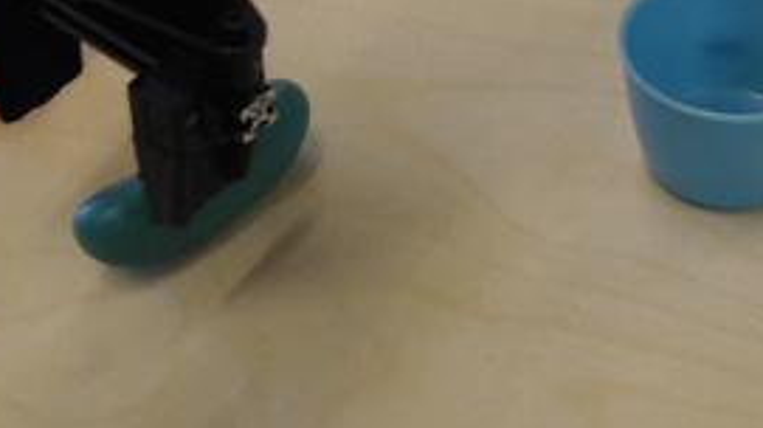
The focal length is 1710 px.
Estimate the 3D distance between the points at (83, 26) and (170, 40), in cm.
2.3
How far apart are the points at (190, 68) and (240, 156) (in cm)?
4.4
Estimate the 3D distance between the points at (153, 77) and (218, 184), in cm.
4.9
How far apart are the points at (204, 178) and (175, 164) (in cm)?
2.5
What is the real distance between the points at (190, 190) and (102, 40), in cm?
3.9
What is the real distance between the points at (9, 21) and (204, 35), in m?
0.077
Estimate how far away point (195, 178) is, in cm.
40.2
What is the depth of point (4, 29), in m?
0.409
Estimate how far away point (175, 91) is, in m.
0.366
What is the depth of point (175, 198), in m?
0.392
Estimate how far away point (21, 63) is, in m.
0.420
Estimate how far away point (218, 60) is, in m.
0.370
